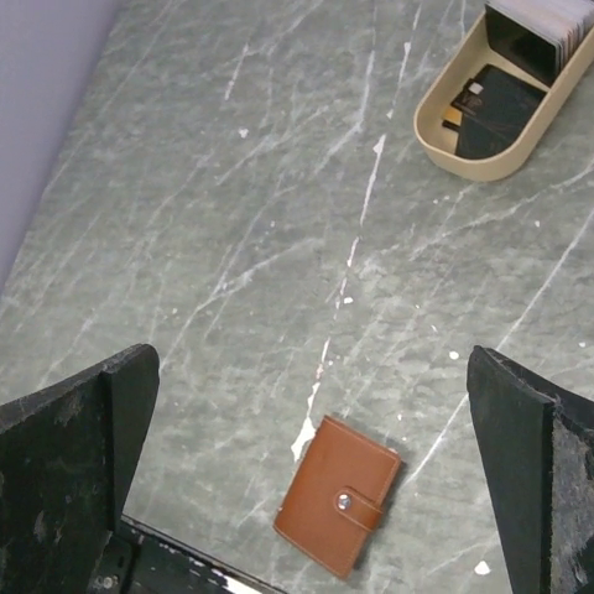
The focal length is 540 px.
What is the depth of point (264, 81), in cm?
64.2
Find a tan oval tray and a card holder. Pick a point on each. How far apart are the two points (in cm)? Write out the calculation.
Tan oval tray: pixel (484, 170), depth ≈ 46.1 cm
Card holder: pixel (331, 512), depth ≈ 43.2 cm
Difference in the image plane ≈ 31.2 cm
Depth difference = 46.1 − 43.2 = 2.9 cm
Distance = √(difference in the image plane² + depth difference²) = √(31.2² + 2.9²) = 31.3 cm
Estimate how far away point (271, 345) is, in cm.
52.3
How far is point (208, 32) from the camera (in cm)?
71.6
